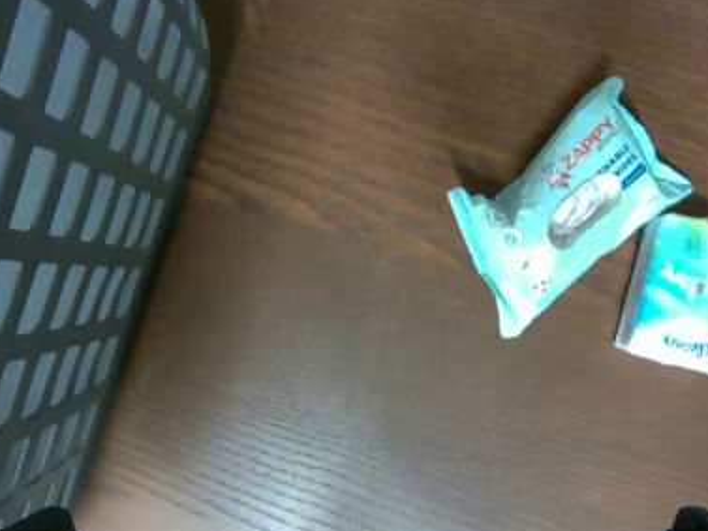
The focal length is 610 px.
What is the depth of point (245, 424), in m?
0.353
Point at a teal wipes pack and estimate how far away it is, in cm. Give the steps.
Position in the image: (596, 186)
Edge pixels: (477, 268), (653, 142)
Size in pixels = √((653 - 477)² + (268 - 142)²) = 216 px
True size ≈ 10.4 cm
Depth = focal length × true size / size in pixels = 610 × 10.4 / 216 = 29.4 cm
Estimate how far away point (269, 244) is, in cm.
34.8
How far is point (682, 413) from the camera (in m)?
0.334
